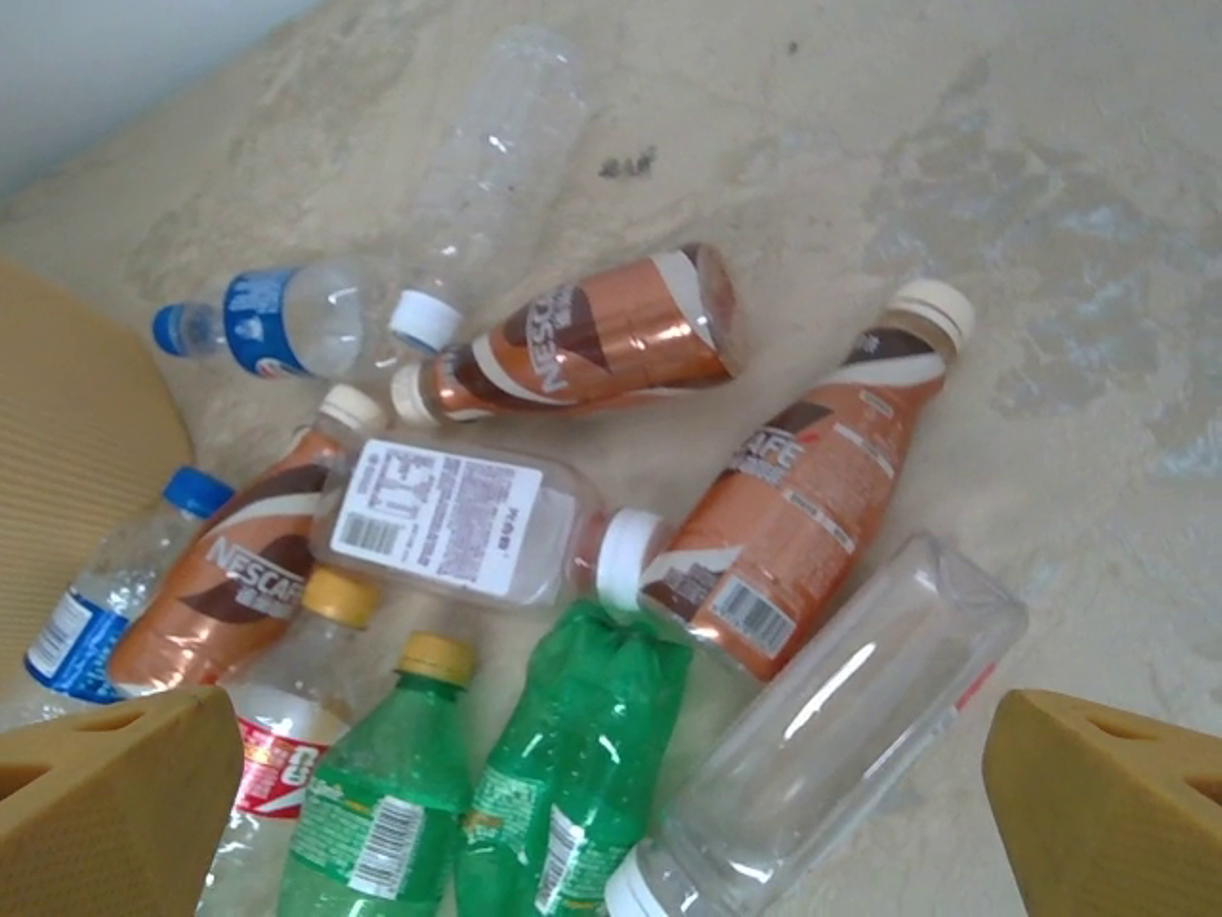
To pan the camera from the white-capped bottle at (x=837, y=726) toward the green bottle at (x=388, y=797), which way should it turn, right or left?
Answer: Left.
Suppose the green bottle at (x=388, y=797) is rotated so it points at the brown-labelled bottle at (x=749, y=574). Does it then point left or right in the camera's view?
Answer: Right.
